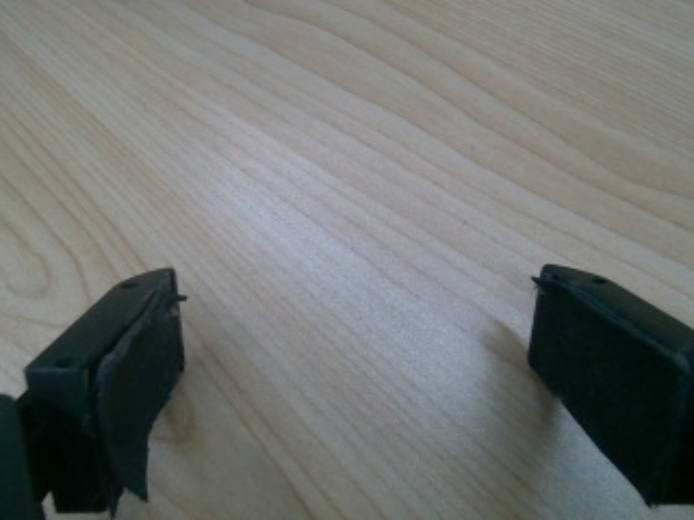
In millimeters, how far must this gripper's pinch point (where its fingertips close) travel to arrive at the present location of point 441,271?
21

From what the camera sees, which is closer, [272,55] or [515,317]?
[515,317]

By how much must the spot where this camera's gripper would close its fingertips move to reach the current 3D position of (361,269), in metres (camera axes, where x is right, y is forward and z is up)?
(0.001, 0.001, 0.004)

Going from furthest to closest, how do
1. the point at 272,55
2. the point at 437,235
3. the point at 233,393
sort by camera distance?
the point at 272,55, the point at 437,235, the point at 233,393

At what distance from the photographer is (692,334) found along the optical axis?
0.064 meters

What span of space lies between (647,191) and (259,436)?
11.7 cm

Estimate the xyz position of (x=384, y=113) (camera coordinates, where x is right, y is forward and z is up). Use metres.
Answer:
(0.011, 0.140, 0.043)

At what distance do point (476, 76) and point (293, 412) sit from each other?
0.116 metres

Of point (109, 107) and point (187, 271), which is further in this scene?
point (109, 107)

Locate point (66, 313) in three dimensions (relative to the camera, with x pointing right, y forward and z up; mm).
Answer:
(-64, 103, -12)

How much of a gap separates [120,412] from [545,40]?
168 millimetres

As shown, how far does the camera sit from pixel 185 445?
92 mm

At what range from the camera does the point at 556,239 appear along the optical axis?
0.121m

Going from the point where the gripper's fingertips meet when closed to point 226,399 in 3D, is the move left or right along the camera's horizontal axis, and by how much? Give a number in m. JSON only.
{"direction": "left", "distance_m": 0.027}

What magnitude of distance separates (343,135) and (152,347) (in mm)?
85

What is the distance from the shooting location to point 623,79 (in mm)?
153

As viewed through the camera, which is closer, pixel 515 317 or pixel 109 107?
pixel 515 317

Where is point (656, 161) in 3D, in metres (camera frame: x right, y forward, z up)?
(0.086, 0.136, 0.027)

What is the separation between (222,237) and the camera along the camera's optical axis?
11.6cm

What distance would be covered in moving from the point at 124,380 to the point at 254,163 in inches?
3.11

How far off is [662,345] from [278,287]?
74 millimetres

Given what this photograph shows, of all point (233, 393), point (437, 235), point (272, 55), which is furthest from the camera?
point (272, 55)

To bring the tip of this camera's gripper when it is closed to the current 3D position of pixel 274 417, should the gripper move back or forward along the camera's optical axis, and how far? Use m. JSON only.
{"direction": "back", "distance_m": 0.017}

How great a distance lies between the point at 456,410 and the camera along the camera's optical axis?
0.324ft

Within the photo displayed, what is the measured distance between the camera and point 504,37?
0.160 metres

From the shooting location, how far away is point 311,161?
130 mm

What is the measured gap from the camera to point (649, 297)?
0.114m
